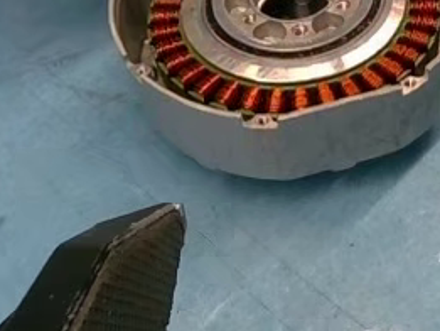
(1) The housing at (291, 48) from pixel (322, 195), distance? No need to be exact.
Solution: 4 cm
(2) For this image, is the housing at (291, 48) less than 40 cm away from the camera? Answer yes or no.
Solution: yes
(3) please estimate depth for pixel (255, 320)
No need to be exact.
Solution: 16 cm
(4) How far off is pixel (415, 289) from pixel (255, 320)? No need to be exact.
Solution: 4 cm
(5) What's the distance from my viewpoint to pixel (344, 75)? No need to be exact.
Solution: 16 cm
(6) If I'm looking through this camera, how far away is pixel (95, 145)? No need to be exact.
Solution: 19 cm
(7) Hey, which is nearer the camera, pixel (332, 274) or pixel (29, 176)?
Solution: pixel (332, 274)
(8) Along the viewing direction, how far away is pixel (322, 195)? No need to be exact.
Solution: 17 cm
